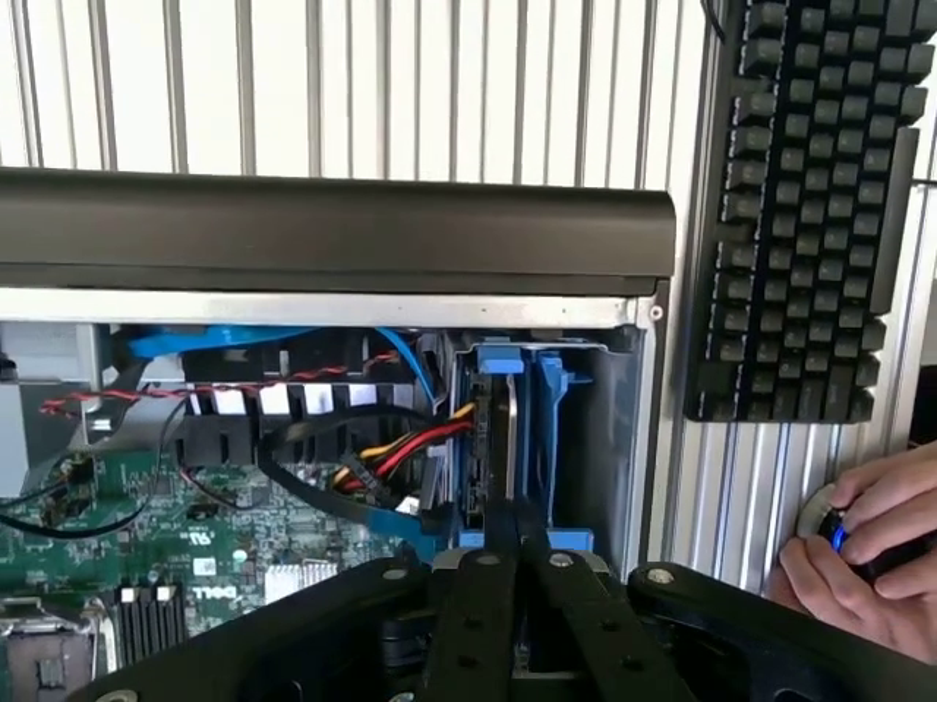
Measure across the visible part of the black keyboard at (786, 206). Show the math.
Real size ≈ 12.2 cm
Edge pixels: (710, 198), (903, 219)
Size in the image = √((903 − 710)² + (219 − 198)²) = 194 px
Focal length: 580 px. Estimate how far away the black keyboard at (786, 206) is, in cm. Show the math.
Depth = focal length × real size ÷ size in the image = 580 × 12.2 ÷ 194 = 36.5 cm
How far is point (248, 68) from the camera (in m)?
0.34
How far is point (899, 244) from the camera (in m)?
0.36
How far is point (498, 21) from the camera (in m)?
0.34
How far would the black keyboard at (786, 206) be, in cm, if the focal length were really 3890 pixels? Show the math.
Depth = focal length × real size ÷ size in the image = 3890 × 12.2 ÷ 194 = 244.6 cm
